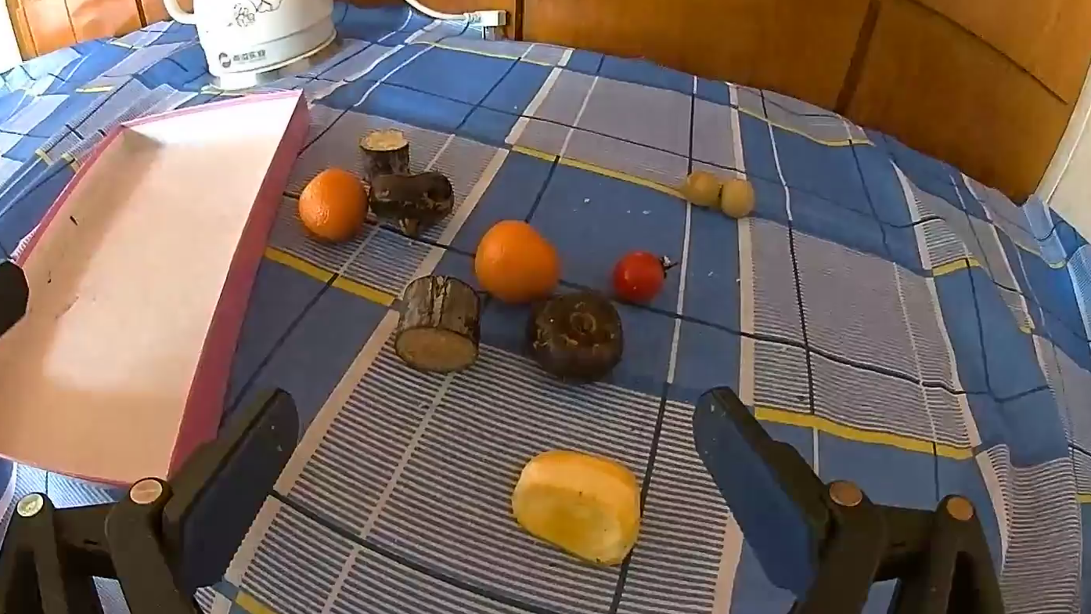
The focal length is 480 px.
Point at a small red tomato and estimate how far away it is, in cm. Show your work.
Location: (637, 273)
Edge pixels: (628, 301), (648, 252)
Span in the image = sqrt((648 - 628)^2 + (301 - 252)^2) = 53 px
Real span: about 2.7 cm
Distance = focal length * real span / span in the image = 480 * 2.7 / 53 = 24.5 cm
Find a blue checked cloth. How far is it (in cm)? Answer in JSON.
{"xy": [385, 567], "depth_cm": 14.1}
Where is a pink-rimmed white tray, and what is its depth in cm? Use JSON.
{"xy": [106, 383], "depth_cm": 17.9}
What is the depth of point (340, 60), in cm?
45.7
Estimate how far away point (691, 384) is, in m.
0.204
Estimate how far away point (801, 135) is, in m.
0.381
